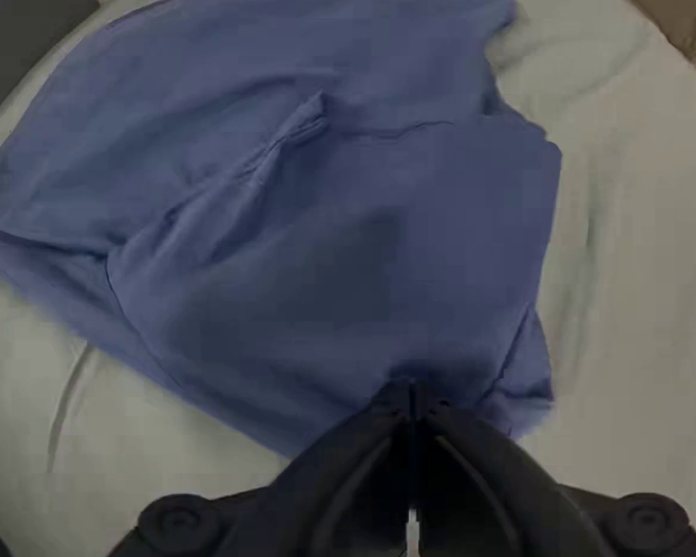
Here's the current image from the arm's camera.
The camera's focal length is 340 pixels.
Question: Work out whether point column 129, row 189 or point column 524, row 215 is the more distant one. Tell me briefly.
Answer: That would be point column 129, row 189.

Question: Work out whether point column 667, row 112 or point column 570, row 325 is the more distant one. Tell me briefly.
Answer: That would be point column 667, row 112.

Question: Work out whether point column 390, row 203 or point column 293, row 329 is the more distant one. Tell me briefly.
Answer: That would be point column 390, row 203.

Question: Say the depth of point column 634, row 238. No need to be exact. Tell me briefly.
Answer: Estimated at 13 cm.

